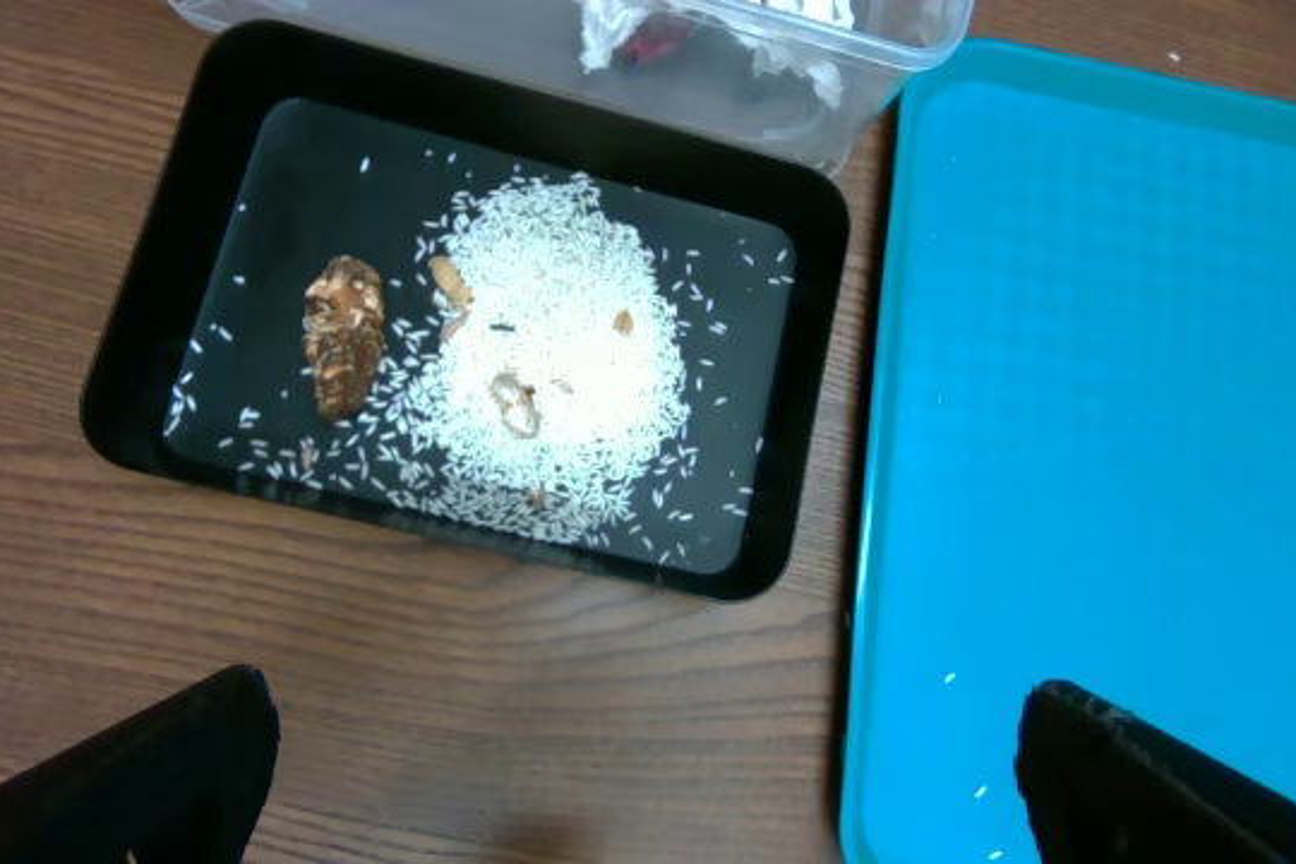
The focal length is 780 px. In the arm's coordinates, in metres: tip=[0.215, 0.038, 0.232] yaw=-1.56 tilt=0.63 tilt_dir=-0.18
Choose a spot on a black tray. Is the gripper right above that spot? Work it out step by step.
Black tray: at (171, 313)
Going straight down, the gripper lands at: (570, 606)
Offset right in the picture: about -0.164 m
Offset up in the picture: about 0.115 m
Picture right, in the arm's axes = (cos(yaw), sin(yaw)) = (cos(-1.56), sin(-1.56)) = (0.011, -1.000)
Picture up, in the arm's axes = (-sin(yaw), cos(yaw)) = (1.000, 0.011)
Move = offset right * picture right + offset up * picture up = -0.164 * (0.011, -1.000) + 0.115 * (1.000, 0.011) = (0.113, 0.165) m
Target = tip + move = (0.215, 0.038) + (0.113, 0.165) = (0.328, 0.203) m
Length of the move = sqrt(0.113^2 + 0.165^2) = 0.200 m
Lined up (within 0.02 m)? 0.200 >= 0.02, so no
